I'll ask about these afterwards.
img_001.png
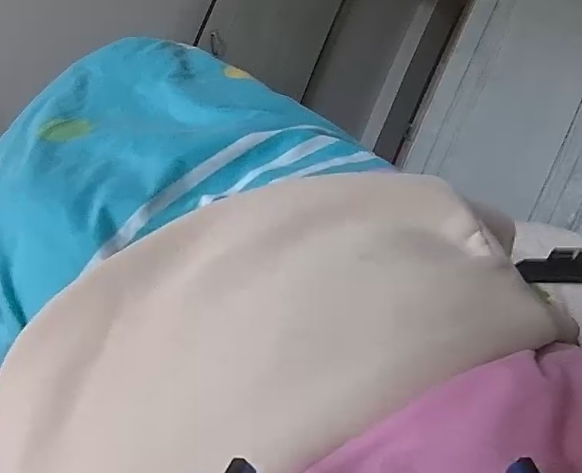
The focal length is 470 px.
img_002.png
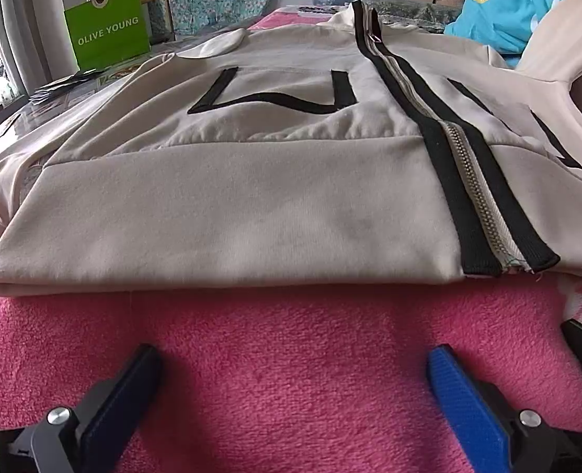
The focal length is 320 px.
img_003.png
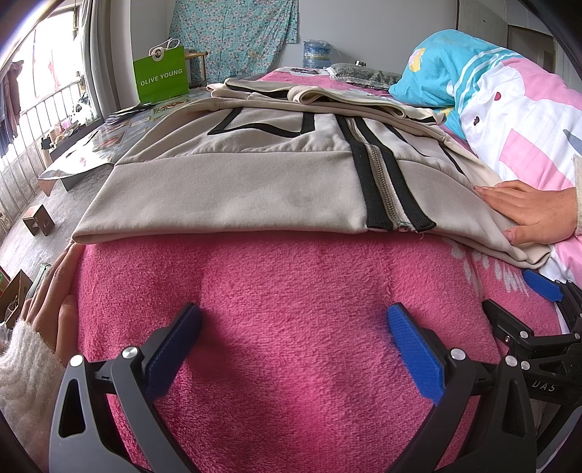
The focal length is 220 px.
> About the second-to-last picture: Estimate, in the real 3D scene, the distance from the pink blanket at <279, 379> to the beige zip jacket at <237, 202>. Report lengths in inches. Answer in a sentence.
The estimated distance from the beige zip jacket at <237, 202> to the pink blanket at <279, 379> is 3.0 inches.
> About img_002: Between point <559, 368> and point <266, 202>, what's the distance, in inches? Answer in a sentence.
In the real scene, point <559, 368> and point <266, 202> are separated by 5.6 inches, point to point.
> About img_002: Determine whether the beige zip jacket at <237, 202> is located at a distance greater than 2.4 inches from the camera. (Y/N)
Y
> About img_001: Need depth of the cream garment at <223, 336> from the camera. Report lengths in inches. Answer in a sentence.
The cream garment at <223, 336> lies at roughly 6.8 inches from the camera.
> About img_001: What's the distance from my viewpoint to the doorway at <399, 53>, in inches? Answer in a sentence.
The doorway at <399, 53> appears at a camera distance of 76.5 inches.
